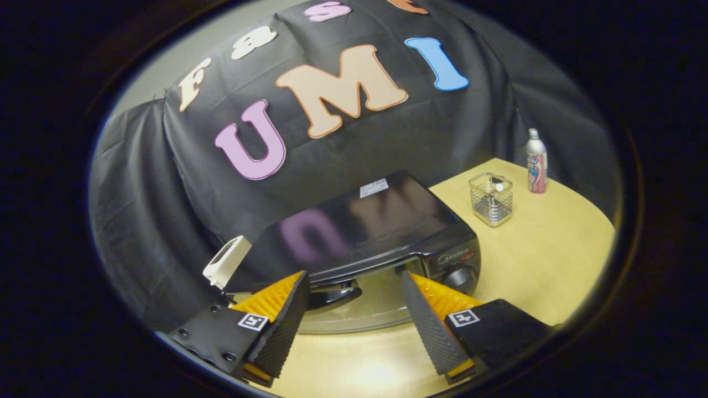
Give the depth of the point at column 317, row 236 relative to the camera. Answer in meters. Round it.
0.23 m
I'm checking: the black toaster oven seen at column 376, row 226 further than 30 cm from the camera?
No
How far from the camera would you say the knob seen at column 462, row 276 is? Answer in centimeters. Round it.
14 cm
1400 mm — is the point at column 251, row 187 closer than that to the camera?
Yes
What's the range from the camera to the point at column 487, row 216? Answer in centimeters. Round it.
35 cm
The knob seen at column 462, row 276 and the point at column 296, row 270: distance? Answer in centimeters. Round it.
17 cm
